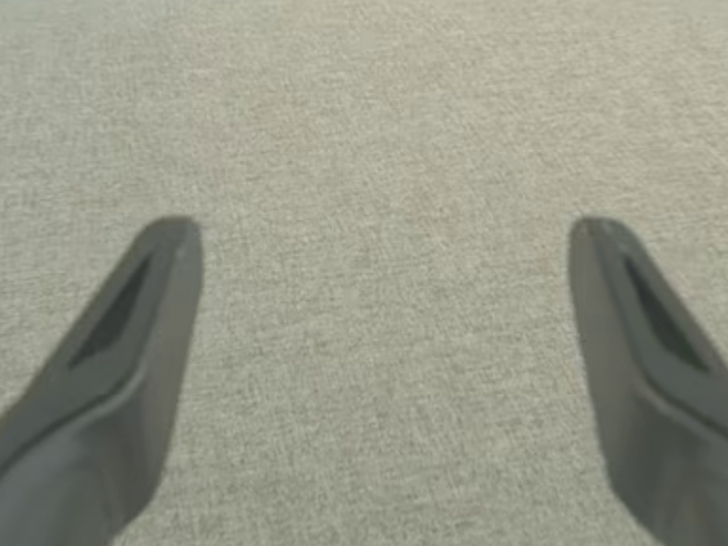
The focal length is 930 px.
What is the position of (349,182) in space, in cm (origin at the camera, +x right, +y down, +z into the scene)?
(-0.4, -2.9, 29.8)

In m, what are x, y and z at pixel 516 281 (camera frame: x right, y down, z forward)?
(0.044, 0.002, 0.266)

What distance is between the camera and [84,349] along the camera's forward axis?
86 millimetres

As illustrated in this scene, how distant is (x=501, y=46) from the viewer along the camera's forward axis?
0.38 metres

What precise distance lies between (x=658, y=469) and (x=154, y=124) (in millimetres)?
266

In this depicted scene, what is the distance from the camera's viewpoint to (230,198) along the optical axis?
0.29 m

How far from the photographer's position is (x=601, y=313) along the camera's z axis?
9.8cm

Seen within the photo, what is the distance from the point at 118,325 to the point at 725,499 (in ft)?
0.18

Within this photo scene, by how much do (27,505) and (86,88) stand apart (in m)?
0.29

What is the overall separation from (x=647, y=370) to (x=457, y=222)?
0.20 metres

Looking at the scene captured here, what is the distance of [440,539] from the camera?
0.686 feet

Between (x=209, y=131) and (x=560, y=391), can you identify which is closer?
(x=560, y=391)

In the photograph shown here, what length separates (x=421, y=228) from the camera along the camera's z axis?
0.927 feet

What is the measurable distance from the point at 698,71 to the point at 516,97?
8.0 centimetres

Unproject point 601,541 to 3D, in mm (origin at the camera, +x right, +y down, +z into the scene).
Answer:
(53, 59, 211)

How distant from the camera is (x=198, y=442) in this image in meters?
0.22

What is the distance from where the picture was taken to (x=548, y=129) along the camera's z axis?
0.33m

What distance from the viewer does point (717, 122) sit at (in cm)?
33.4

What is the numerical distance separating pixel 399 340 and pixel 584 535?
0.222 ft
